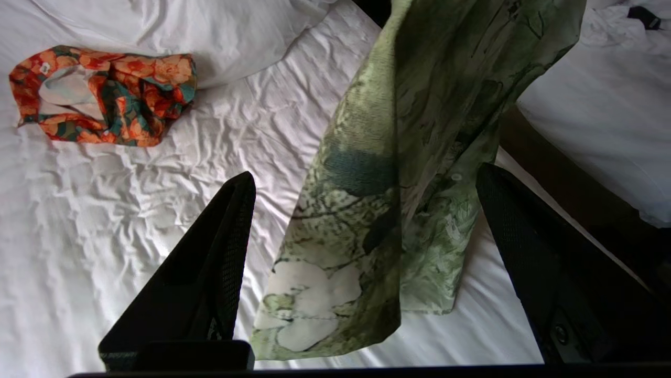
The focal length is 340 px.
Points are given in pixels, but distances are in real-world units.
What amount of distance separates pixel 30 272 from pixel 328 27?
0.980 m

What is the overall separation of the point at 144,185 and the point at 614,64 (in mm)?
1382

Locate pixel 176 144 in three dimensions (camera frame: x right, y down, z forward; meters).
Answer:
(-0.391, -0.117, 0.830)

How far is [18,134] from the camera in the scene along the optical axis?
0.819m

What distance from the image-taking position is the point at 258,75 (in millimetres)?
954

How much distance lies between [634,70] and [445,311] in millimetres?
997

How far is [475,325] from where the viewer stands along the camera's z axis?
24.39 inches

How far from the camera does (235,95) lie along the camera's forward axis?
915 mm

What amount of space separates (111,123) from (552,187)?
5.072ft

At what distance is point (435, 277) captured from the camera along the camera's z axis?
0.596 metres

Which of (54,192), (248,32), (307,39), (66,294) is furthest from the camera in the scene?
(307,39)

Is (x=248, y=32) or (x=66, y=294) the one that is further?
(x=248, y=32)

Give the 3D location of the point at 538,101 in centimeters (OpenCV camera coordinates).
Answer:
(74.0, -32.9, 121.6)

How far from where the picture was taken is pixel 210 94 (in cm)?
91.5

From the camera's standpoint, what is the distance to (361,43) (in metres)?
1.025

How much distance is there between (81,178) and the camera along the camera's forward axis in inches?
30.14

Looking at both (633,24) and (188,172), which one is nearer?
(188,172)

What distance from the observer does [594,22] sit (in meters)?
1.083

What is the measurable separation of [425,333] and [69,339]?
63.4cm

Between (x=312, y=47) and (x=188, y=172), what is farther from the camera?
(x=312, y=47)

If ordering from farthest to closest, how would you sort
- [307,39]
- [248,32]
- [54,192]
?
[307,39] → [248,32] → [54,192]

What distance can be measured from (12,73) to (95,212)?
1.446 feet

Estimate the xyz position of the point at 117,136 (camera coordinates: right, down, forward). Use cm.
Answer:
(-52.3, -13.4, 80.4)
